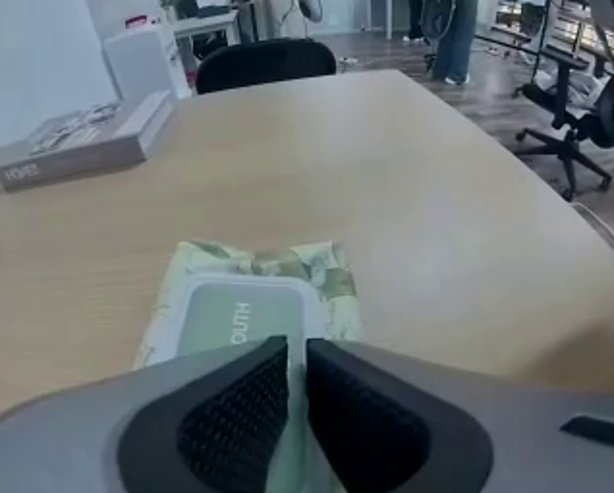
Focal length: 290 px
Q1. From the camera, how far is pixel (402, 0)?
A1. 3.511 metres

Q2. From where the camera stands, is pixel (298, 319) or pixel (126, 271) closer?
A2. pixel (298, 319)

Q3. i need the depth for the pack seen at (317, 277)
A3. 0.146 metres

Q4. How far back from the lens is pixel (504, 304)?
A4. 0.188 metres

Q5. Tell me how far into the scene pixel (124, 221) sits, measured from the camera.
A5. 0.270 metres

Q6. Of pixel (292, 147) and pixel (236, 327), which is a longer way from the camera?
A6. pixel (292, 147)

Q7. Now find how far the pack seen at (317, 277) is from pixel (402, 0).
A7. 5.330 metres

